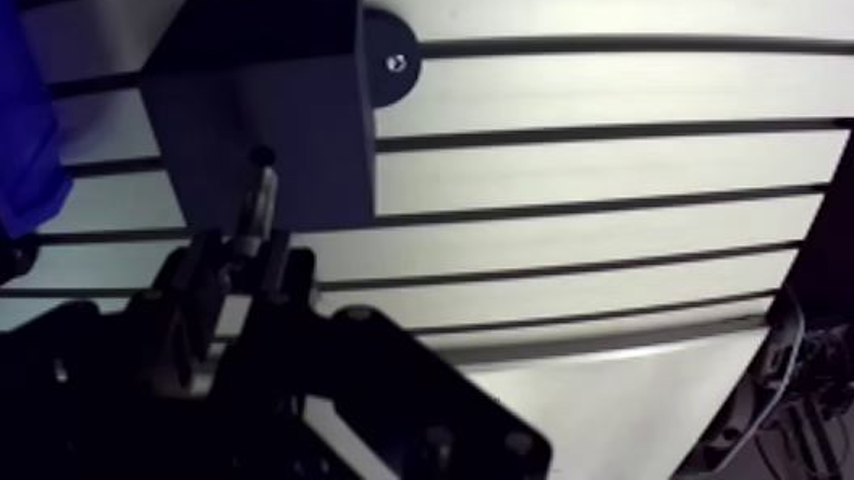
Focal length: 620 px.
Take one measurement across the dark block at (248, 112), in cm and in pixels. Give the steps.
Physical size ~ 7.6 cm
Edge pixels: (151, 122), (369, 100)
Size in the image = sqrt((369 - 151)**2 + (122 - 100)**2) = 219 px
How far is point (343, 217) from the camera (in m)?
0.235
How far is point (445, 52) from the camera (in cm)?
27.0
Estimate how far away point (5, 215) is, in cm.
23.6
